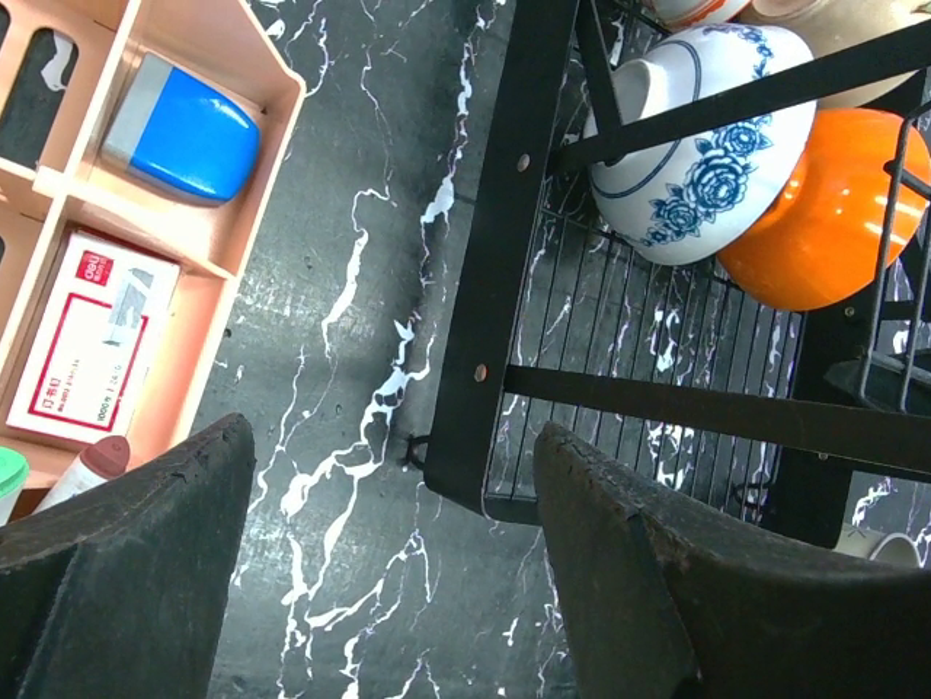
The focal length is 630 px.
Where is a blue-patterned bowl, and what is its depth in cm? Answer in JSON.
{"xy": [684, 160], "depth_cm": 27.3}
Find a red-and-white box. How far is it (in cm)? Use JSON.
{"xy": [95, 357], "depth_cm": 21.5}
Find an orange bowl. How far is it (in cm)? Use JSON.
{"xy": [822, 219], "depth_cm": 31.7}
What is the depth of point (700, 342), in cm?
42.4
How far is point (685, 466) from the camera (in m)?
0.424
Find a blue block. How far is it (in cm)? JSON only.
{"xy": [181, 139], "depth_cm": 24.0}
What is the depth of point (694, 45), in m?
0.277
